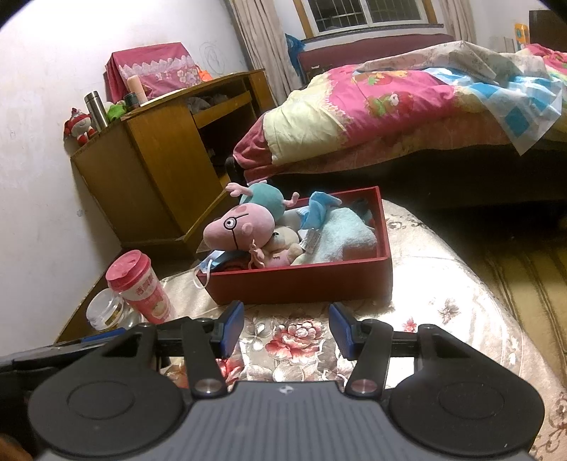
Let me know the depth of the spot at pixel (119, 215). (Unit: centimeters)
99.1 cm.
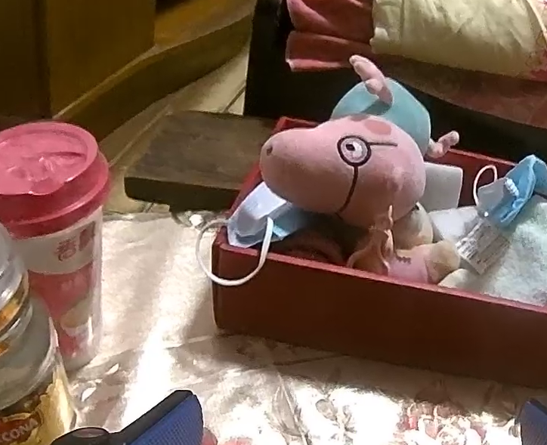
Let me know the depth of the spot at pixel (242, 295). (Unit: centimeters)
34.8 cm.
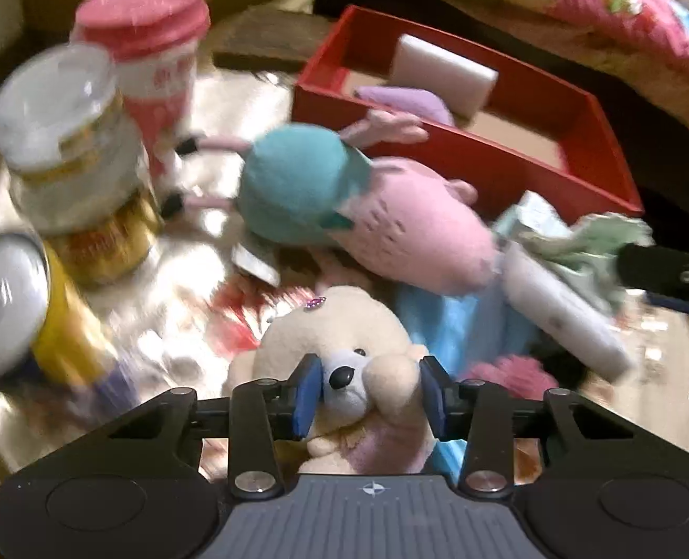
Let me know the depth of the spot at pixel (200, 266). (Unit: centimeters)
23.3 cm.
